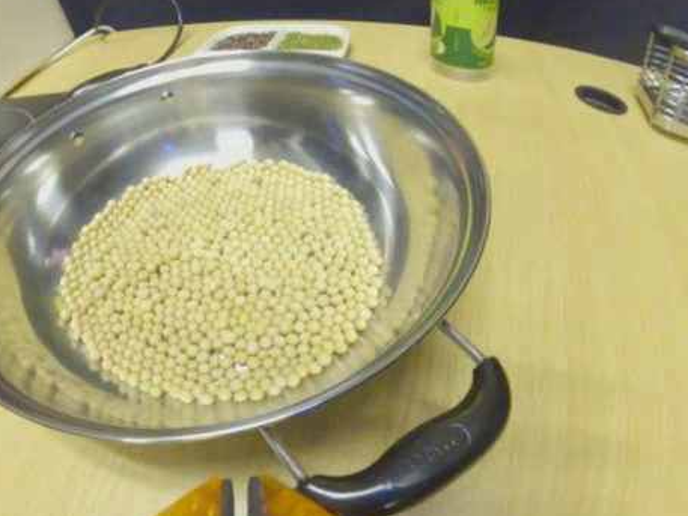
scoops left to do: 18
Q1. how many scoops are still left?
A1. 18 scoops left

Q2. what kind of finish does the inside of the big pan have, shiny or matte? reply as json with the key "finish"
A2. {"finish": "shiny"}

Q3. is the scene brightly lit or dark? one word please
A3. bright

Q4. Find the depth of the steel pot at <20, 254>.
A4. Approximately 22.8 cm

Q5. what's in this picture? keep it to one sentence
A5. a big metal pan with a black handle holds lots of round, pale yellow beans on a light wood-look table, with a small divided dish, a green container and a wire rack behind it.

